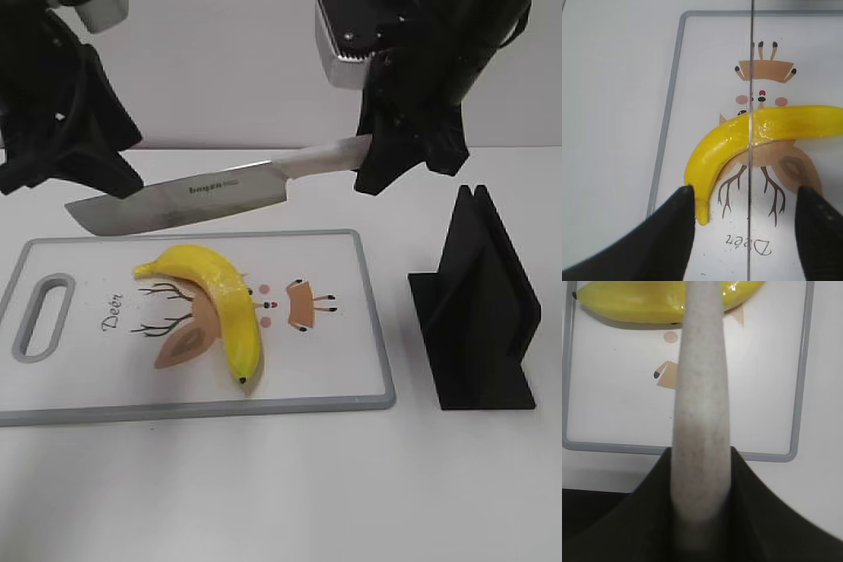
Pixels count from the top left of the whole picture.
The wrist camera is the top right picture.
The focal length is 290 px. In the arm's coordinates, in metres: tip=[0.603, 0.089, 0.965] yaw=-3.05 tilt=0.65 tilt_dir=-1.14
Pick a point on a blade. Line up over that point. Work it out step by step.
Blade: pixel (751, 58)
Going straight down, the gripper lands at: (784, 208)
Error right in the picture ≈ -0.031 m
Error up in the picture ≈ 0.164 m
Picture right, in the arm's axes = (cos(yaw), sin(yaw)) = (cos(-3.05), sin(-3.05)) = (-0.996, -0.091)
Picture up, in the arm's axes = (-sin(yaw), cos(yaw)) = (0.091, -0.996)
Move = error right × picture right + error up × picture up = -0.031 × (-0.996, -0.091) + 0.164 × (0.091, -0.996) = (0.046, -0.161) m
Goal = tip + move = (0.603, 0.089) + (0.046, -0.161) = (0.649, -0.072) m
Length of the move = √(0.046² + (-0.161)²) = 0.167 m
Lined up to begin with (within 0.02 m)? 0.167 ≥ 0.02, so no
